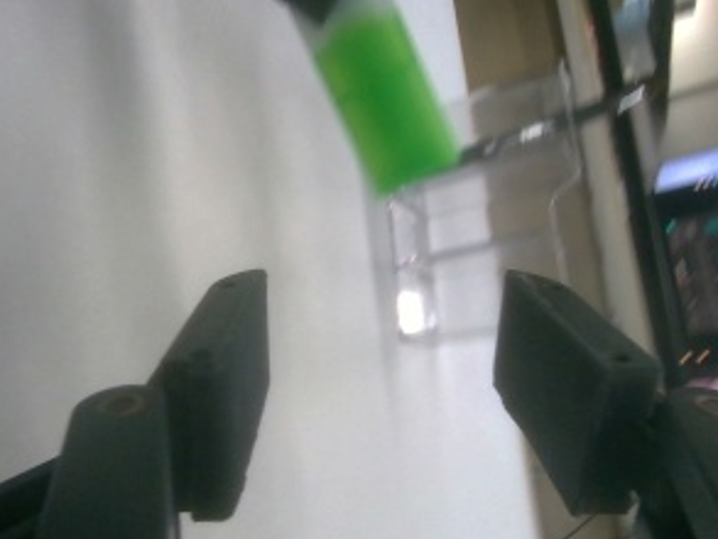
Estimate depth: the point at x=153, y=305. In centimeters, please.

14.7 cm

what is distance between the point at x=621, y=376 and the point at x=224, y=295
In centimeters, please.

6.0 cm

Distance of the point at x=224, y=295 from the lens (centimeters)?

8.8 cm

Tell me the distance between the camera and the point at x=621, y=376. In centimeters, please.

6.9 cm

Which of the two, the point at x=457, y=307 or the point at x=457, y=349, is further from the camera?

The point at x=457, y=349

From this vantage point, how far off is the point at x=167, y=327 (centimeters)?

15.0 cm

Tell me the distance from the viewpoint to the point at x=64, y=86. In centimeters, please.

13.4 cm

